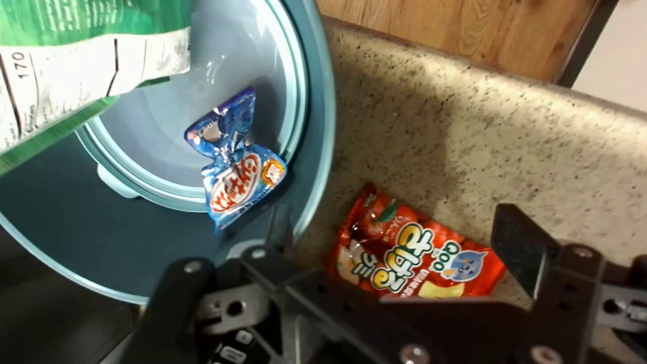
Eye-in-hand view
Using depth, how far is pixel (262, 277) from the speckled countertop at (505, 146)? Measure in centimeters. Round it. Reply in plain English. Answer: The speckled countertop at (505, 146) lies at a distance from pixel (262, 277) of about 27 centimeters.
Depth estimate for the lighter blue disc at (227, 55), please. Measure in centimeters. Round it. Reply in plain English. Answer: The camera depth at the lighter blue disc at (227, 55) is 31 centimeters.
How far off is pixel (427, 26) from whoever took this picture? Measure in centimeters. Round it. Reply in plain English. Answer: From the viewpoint of this photo, pixel (427, 26) is 106 centimeters away.
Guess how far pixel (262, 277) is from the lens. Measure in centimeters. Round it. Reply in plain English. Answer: As far as I can tell, pixel (262, 277) is 10 centimeters from the camera.
